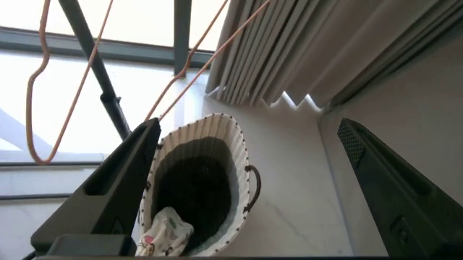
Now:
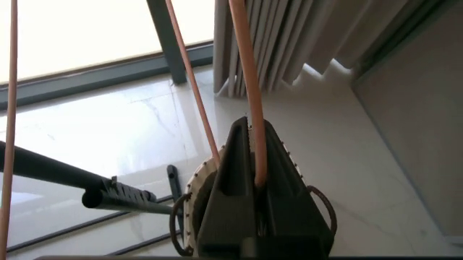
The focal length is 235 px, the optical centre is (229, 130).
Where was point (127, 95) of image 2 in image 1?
[133, 72]
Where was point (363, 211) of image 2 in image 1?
[299, 225]
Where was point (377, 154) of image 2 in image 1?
[323, 182]
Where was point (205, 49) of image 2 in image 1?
[208, 56]
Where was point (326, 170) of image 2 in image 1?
[278, 182]
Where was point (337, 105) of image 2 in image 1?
[302, 133]
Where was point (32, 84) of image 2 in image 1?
[57, 38]
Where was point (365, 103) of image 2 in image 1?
[325, 139]
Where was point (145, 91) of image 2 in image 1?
[149, 73]
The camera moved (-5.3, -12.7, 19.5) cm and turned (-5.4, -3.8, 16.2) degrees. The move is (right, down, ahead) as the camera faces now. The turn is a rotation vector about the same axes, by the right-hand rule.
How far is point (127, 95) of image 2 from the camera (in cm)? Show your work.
Match in image 1: (133, 72)
Lens distortion: small
Without the rotation = (133, 72) rotated by (5.4, 3.8, -16.2) degrees = (133, 77)
Shift in y = 77 - 95 = -18 px
Pixels from centre = 77 - 130 = -53 px
Depth = (focal length * move down - pixels from centre * move ahead) / shift = (235 * (-12.7) - (-53) * 19.5) / (-18) = (-2984.5 - (-1033.5)) / (-18) = -1951 / (-18) = 108.4 cm
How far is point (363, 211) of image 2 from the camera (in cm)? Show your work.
Match in image 1: (299, 225)
Lens distortion: small
Without the rotation = (299, 225) rotated by (5.4, 3.8, -16.2) degrees = (335, 177)
Shift in y = 177 - 211 = -34 px
Pixels from centre = 177 - 130 = 47 px
Depth = (focal length * move down - pixels from centre * move ahead) / shift = (235 * (-12.7) - 47 * 19.5) / (-34) = (-2984.5 - 916.5) / (-34) = -3901 / (-34) = 114.7 cm
